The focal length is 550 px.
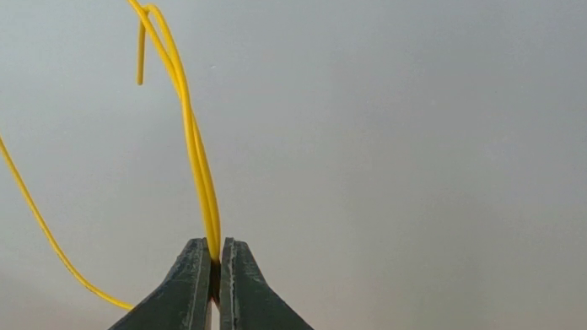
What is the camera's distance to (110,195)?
49.9cm

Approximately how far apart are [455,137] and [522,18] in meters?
0.10

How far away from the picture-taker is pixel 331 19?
35.6 cm

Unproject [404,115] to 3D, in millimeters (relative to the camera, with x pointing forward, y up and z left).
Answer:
(400, 35, -76)

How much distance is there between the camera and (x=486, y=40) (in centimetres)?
35.5

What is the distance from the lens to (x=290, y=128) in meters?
0.42

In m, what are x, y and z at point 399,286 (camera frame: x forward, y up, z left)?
(0.537, -0.117, -0.099)

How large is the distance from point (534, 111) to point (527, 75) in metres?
0.03

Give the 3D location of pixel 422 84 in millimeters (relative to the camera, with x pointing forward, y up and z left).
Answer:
(382, 53, -84)

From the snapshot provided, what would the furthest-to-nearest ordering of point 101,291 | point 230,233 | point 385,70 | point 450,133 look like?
1. point 101,291
2. point 230,233
3. point 450,133
4. point 385,70

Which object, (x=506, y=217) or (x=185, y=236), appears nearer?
(x=506, y=217)

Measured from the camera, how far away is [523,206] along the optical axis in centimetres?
44.6

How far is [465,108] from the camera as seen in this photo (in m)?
0.39

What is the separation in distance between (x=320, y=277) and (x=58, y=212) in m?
0.27

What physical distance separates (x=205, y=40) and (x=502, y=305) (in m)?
0.37

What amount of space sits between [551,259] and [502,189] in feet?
0.32

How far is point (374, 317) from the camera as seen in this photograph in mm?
579

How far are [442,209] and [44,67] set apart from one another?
33.7cm

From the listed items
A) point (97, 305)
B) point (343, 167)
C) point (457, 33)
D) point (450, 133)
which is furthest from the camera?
point (97, 305)

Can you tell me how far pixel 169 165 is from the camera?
0.46m

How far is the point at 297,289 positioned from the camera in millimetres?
561

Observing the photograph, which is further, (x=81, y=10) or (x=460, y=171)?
(x=460, y=171)

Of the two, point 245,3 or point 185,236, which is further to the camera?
point 185,236
